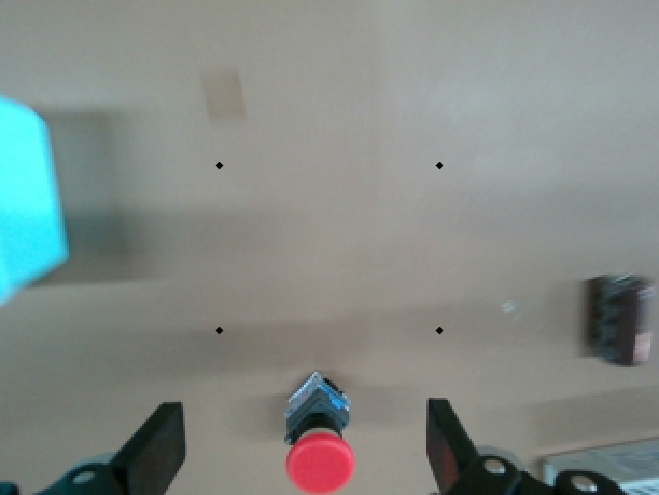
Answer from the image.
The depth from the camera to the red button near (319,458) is 22.5 cm.
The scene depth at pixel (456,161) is 27.2 cm.
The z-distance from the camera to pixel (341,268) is 28.0 cm.
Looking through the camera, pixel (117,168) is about 25.8 cm away.
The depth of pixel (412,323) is 29.1 cm.
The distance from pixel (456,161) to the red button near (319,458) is 20.0 cm.
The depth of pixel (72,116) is 25.0 cm.
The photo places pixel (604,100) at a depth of 27.2 cm.
